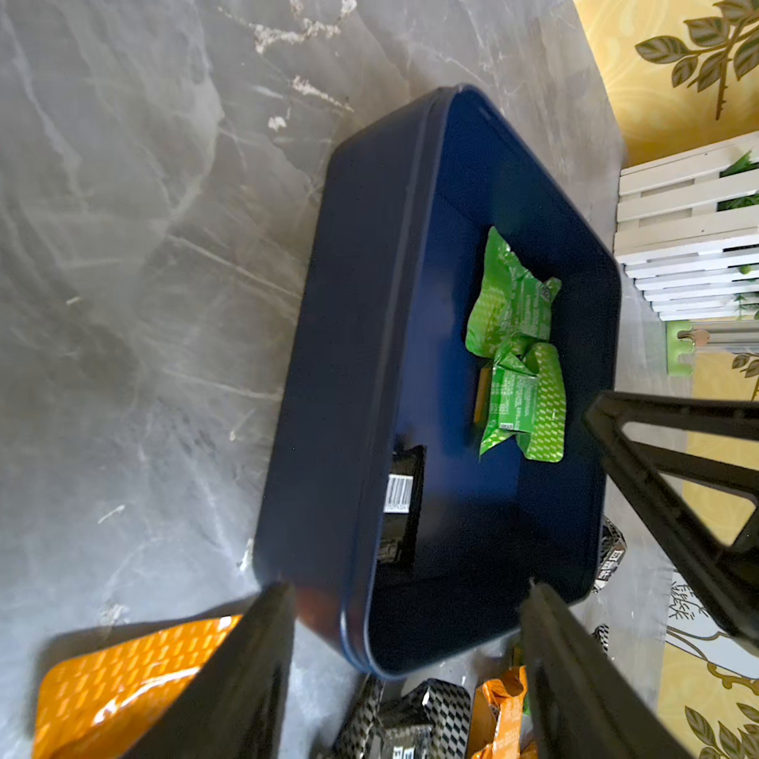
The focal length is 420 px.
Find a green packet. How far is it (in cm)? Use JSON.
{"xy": [526, 412], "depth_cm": 26.1}
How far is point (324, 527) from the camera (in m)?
0.131
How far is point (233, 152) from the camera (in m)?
0.148
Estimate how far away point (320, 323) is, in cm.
15.6
